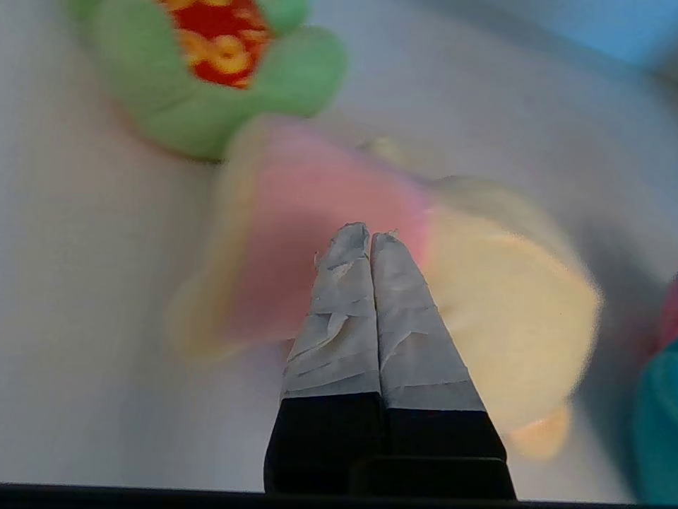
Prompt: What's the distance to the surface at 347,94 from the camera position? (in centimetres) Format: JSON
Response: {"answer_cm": 33.1}

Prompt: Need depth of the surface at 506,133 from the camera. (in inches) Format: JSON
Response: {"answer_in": 15.5}

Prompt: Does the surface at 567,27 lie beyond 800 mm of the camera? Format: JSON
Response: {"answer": false}

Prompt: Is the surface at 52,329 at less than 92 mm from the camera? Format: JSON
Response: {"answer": false}

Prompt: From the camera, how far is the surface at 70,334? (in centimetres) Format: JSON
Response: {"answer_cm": 18.5}

